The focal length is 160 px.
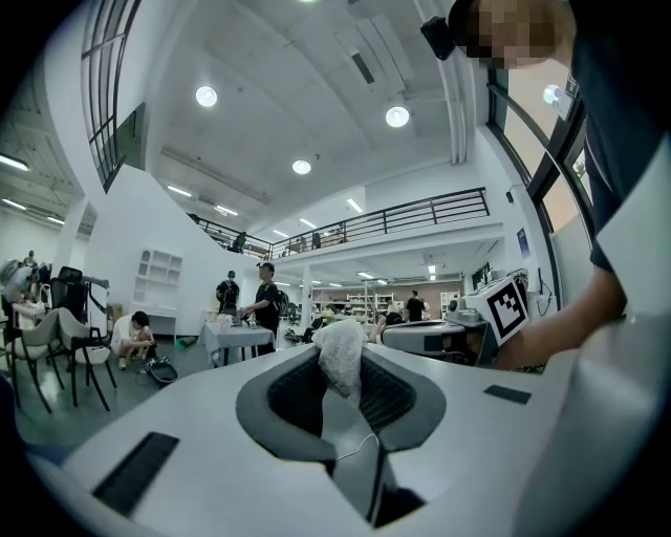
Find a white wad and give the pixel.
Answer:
(341, 355)

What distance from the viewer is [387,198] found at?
18.016 feet

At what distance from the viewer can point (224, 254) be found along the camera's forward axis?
4.656 meters

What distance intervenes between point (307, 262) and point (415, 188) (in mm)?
4969

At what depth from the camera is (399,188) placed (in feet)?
17.366

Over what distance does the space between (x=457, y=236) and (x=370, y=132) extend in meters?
4.721

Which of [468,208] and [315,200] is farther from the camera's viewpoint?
[315,200]

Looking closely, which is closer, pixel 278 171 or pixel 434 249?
pixel 434 249

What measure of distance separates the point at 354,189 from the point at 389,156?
194.5 centimetres

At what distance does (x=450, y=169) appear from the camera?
14.242 feet

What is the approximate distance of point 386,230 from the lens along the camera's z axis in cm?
512.5

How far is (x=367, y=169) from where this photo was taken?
5.853 metres

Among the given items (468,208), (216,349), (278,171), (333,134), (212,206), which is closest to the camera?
(216,349)

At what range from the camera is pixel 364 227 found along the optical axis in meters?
5.624

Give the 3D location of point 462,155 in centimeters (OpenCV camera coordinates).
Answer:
(415.6, -365.9, 375.4)

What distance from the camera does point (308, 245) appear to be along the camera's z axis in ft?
23.703

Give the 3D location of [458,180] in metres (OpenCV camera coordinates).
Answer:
(4.059, -2.855, 4.130)

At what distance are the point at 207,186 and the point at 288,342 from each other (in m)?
8.461
